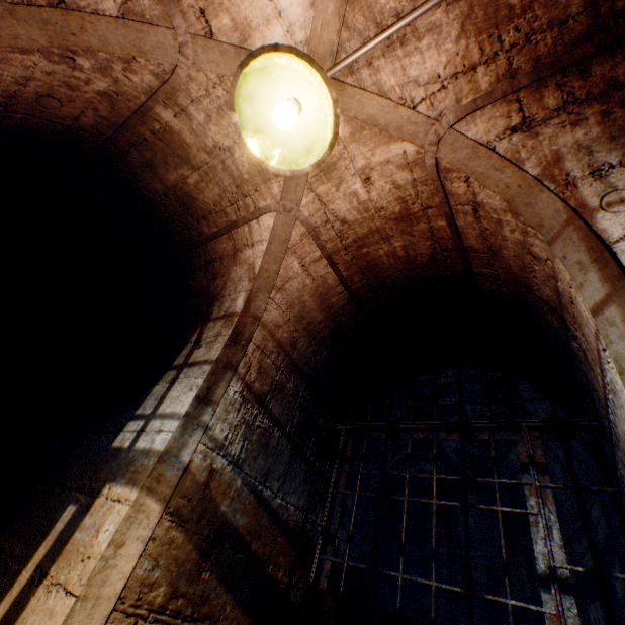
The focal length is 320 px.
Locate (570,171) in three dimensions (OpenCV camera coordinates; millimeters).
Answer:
(1037, -568, 1284)

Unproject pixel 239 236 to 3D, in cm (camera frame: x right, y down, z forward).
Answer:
(-54, -56, 235)

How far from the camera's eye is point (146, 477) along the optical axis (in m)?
1.56

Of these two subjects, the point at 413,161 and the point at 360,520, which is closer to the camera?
the point at 413,161

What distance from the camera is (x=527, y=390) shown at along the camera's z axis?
263cm

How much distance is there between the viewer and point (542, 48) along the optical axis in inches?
51.9

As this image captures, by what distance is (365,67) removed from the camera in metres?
1.58

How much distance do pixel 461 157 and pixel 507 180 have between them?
0.83 feet

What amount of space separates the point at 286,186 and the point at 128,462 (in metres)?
1.81

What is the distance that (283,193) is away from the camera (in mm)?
2089

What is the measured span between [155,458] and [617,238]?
2.14m

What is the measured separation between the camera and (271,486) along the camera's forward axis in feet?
6.65

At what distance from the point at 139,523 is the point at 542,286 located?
2159mm

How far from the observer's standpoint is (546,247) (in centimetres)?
137

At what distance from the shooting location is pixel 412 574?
4.76 metres

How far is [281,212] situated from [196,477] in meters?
1.62

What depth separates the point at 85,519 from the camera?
156cm

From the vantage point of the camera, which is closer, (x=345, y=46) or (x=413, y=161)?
(x=345, y=46)

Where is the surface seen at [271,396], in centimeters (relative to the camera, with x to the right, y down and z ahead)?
(-28, 56, 218)

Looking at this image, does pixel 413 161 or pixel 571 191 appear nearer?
pixel 571 191

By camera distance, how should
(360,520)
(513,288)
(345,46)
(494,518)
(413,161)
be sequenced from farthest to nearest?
(494,518) > (360,520) > (513,288) > (413,161) > (345,46)

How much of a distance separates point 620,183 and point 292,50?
1.30m

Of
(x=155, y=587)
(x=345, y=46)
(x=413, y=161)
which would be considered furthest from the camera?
(x=413, y=161)
